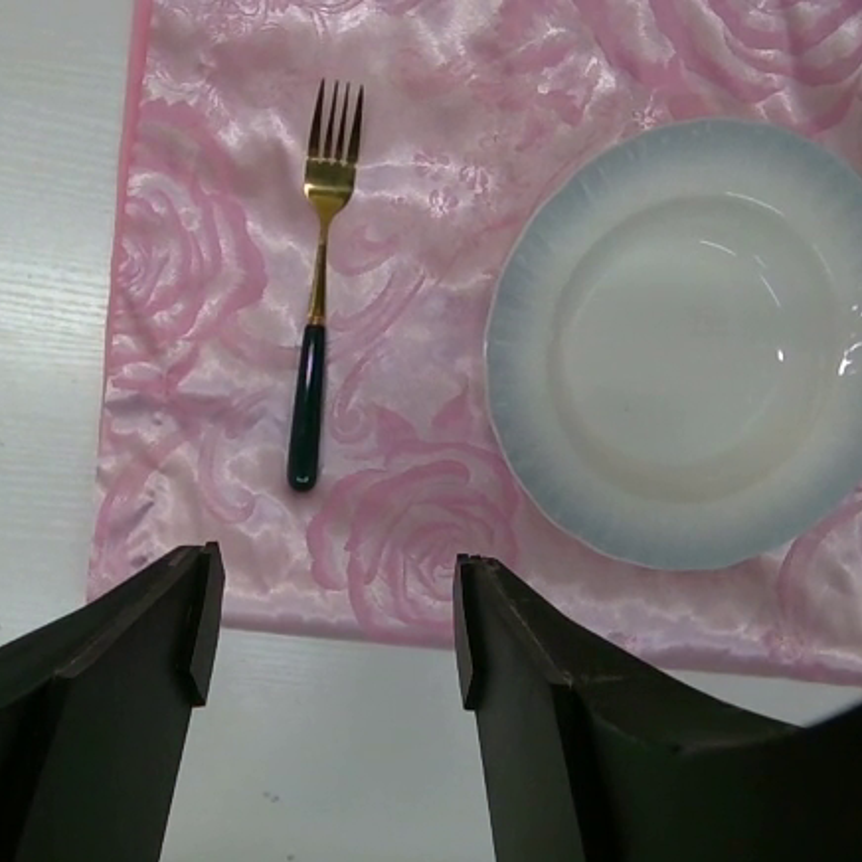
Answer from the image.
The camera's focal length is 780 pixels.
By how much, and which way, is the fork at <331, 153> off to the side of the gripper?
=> 12 mm to the left
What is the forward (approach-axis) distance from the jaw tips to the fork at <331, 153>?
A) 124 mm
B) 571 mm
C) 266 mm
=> C
